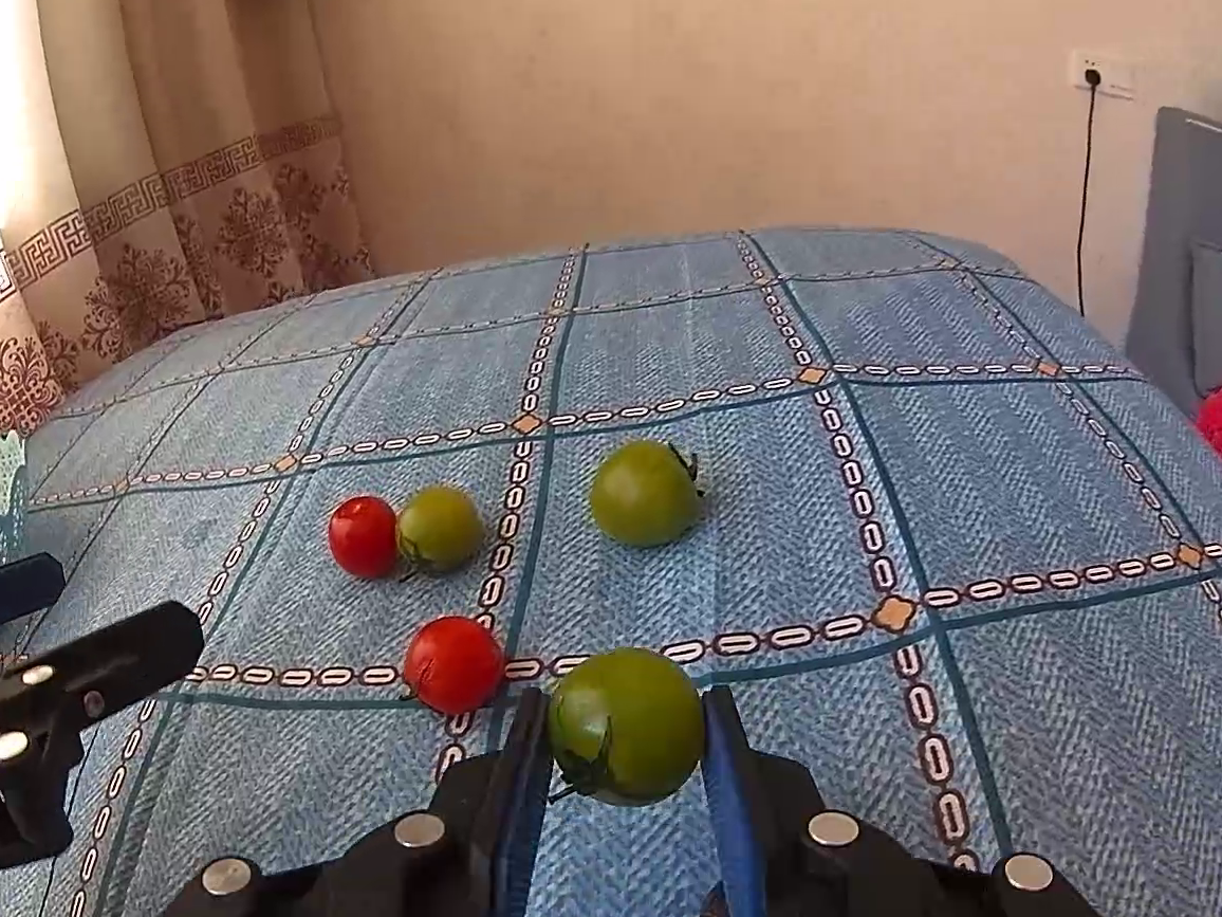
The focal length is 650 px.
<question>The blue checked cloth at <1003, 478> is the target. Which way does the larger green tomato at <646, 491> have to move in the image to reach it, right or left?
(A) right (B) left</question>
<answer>(A) right</answer>
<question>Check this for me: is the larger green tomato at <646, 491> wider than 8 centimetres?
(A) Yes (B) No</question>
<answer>(B) No</answer>
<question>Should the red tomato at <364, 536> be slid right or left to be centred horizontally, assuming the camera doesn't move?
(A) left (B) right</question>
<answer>(B) right</answer>
